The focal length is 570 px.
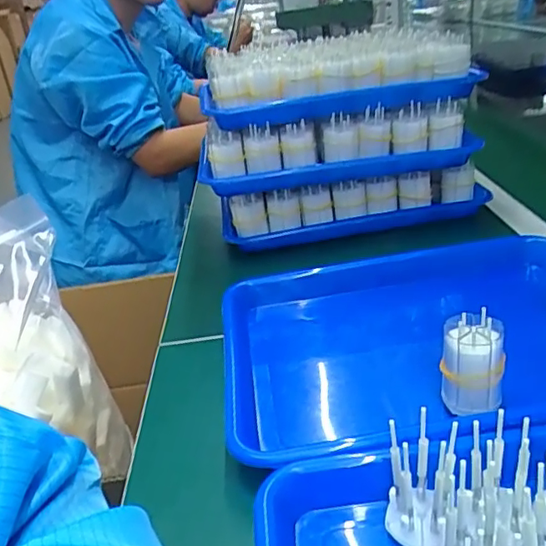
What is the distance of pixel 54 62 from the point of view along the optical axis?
1043 millimetres

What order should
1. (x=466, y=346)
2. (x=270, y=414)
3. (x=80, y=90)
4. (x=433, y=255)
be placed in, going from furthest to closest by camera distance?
(x=80, y=90)
(x=433, y=255)
(x=270, y=414)
(x=466, y=346)

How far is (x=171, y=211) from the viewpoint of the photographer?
3.882ft

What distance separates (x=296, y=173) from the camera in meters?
0.64

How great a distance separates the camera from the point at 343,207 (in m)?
0.69

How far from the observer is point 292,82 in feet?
2.16

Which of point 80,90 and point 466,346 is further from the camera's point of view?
point 80,90

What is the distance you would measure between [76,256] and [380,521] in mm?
964

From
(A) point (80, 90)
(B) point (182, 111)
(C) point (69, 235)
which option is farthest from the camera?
(B) point (182, 111)

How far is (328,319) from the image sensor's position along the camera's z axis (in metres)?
0.58

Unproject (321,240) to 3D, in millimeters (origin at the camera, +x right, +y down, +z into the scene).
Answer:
(59, -39, 688)

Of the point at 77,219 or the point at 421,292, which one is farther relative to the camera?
the point at 77,219

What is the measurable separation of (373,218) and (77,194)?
711 millimetres

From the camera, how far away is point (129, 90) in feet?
3.41

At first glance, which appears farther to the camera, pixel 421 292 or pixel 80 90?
pixel 80 90

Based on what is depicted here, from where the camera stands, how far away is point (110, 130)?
1062 mm

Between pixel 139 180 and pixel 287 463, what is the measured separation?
0.90m

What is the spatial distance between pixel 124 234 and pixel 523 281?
0.83 m

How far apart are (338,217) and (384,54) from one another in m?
0.19

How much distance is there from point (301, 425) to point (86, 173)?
898 mm

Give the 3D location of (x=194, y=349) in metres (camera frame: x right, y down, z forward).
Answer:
(-0.075, 0.073, 0.544)

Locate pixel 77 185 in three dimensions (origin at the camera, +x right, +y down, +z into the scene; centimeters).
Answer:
(-39.7, -17.7, 115.0)

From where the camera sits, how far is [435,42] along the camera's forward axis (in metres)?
0.68
